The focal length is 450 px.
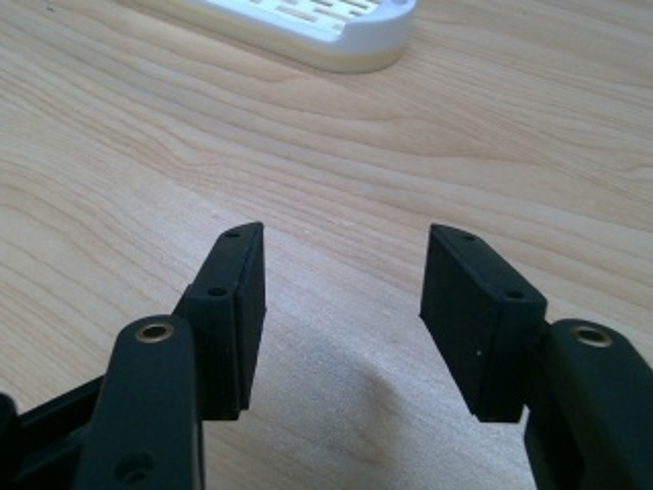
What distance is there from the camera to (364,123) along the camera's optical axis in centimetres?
18.8

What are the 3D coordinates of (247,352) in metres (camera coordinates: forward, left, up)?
(0.079, 0.014, -0.019)

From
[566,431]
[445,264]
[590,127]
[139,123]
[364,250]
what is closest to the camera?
[566,431]

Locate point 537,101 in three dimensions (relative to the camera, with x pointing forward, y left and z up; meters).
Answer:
(0.211, -0.099, 0.068)

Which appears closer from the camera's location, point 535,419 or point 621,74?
point 535,419

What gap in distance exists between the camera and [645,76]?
23.4cm

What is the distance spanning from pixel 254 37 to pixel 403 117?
0.277 feet

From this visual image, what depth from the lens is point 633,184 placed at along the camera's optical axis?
182mm

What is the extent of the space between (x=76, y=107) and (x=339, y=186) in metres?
0.115

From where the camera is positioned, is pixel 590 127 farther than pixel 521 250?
Yes

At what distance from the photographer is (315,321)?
132 millimetres

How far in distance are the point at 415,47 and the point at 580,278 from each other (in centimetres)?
14.3

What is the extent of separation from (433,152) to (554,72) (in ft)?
0.322

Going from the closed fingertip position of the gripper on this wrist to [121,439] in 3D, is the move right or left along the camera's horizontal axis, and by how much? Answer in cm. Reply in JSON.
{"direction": "left", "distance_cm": 2.8}

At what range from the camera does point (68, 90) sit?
7.24 inches

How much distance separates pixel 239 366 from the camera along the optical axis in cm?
7.6

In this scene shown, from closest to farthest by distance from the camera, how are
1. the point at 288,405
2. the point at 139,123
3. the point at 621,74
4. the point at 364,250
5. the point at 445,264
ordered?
the point at 445,264, the point at 288,405, the point at 364,250, the point at 139,123, the point at 621,74

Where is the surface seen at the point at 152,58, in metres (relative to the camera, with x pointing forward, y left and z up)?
(0.203, 0.082, 0.087)

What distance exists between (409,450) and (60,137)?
16.5 cm

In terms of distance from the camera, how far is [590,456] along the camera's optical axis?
0.053 meters

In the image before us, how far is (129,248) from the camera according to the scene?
14.1cm

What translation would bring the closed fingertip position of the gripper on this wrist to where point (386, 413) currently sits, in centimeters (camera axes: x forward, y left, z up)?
(0.6, -1.1, -3.8)

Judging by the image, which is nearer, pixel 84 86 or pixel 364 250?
pixel 364 250

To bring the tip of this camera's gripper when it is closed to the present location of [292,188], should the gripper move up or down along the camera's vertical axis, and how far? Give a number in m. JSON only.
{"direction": "up", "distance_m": 0.027}

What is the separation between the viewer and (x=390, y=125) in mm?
189

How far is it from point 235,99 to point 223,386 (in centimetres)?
14.7

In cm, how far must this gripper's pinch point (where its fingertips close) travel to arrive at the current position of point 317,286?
2.8
